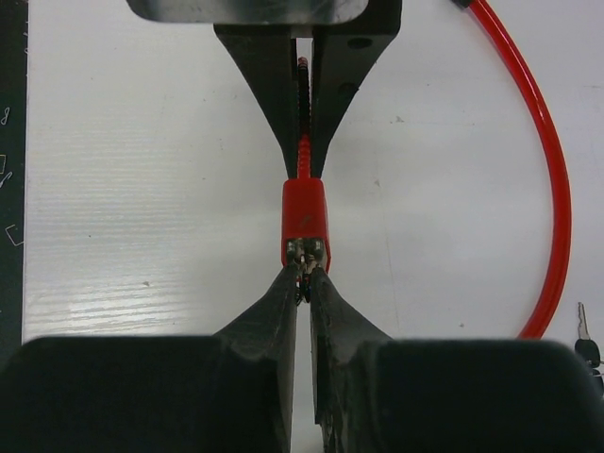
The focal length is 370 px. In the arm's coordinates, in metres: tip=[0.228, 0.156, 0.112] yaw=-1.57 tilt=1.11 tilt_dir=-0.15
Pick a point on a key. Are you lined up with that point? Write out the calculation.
Key: at (586, 346)
Spot straight below the gripper: (261, 290)
Gap right in the image ≈ 0.278 m
Gap up in the image ≈ -0.044 m
Image right, in the arm's axes = (cos(yaw), sin(yaw)) = (cos(-1.57), sin(-1.57)) = (0.001, -1.000)
Image up, in the arm's axes = (-sin(yaw), cos(yaw)) = (1.000, 0.001)
Move = gap right × image right + gap up × image up = 0.278 × (0.001, -1.000) + (-0.044) × (1.000, 0.001) = (-0.044, -0.278) m
Target = tip + move = (0.228, 0.156) + (-0.044, -0.278) = (0.184, -0.122) m
Distance to move = √((-0.044)² + (-0.278)²) = 0.281 m
Lined up (within 0.02 m)? 0.281 ≥ 0.02, so no
